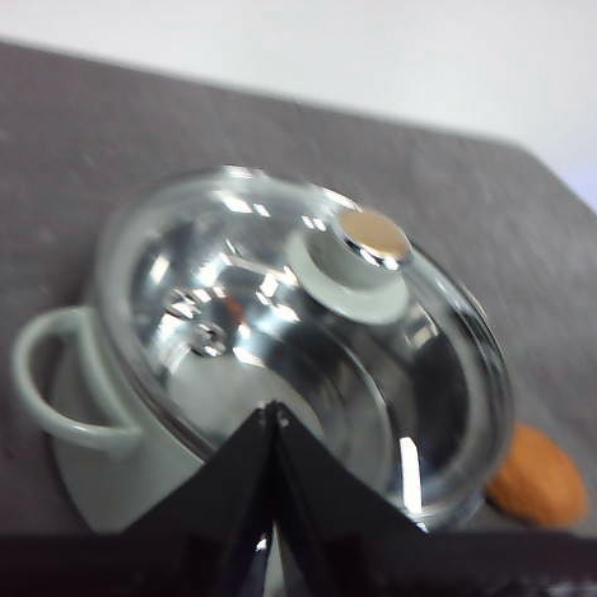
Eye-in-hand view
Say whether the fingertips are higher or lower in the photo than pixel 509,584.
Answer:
higher
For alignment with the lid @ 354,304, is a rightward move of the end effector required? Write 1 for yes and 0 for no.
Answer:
1
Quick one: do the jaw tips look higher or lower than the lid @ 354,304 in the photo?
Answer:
lower
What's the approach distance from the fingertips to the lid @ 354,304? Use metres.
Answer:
0.144 metres
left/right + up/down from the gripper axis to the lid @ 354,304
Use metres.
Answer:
right by 0.040 metres and down by 0.024 metres
